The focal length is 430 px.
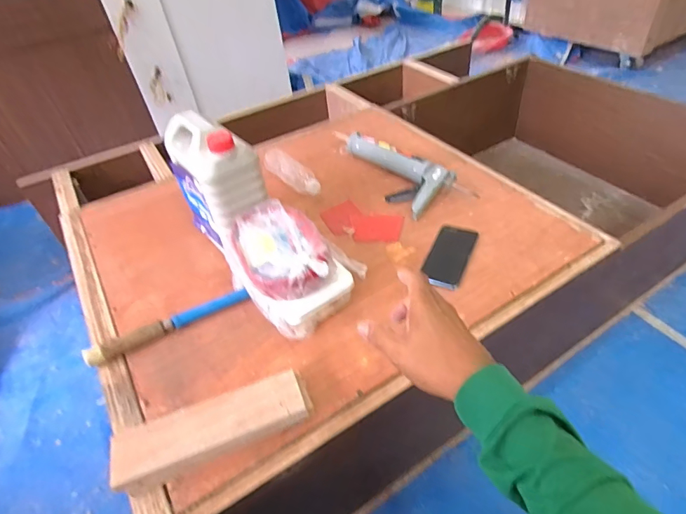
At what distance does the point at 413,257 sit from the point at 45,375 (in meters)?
0.95

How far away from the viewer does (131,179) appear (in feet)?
3.93

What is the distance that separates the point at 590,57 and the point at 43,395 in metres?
2.55

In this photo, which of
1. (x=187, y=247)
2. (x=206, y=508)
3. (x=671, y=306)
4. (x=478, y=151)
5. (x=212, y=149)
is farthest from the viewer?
(x=478, y=151)

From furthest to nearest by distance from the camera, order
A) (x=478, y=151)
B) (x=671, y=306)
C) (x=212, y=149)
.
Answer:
(x=478, y=151), (x=671, y=306), (x=212, y=149)

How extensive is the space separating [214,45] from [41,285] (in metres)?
1.04

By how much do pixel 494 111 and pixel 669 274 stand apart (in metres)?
0.78

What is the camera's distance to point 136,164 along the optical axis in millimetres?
1205

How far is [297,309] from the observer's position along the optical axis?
64.8cm

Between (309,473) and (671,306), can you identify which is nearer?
(309,473)

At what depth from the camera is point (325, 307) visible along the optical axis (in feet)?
2.23

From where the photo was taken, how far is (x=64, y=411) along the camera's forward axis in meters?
1.02

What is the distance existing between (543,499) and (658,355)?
0.86m

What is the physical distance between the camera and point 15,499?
0.87m

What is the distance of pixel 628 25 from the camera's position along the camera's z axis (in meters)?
1.77

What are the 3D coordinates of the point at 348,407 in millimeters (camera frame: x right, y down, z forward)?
(9, 209, 584)

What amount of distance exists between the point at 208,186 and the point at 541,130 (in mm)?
1314

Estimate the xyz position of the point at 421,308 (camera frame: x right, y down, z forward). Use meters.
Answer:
(0.078, 0.051, 0.413)

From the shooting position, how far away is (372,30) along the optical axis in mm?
2562

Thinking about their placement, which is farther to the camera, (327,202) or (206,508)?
(327,202)

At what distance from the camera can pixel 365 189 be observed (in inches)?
37.51

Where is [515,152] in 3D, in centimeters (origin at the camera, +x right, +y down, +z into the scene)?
(63.4, -37.9, 155.6)

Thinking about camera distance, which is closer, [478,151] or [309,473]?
[309,473]
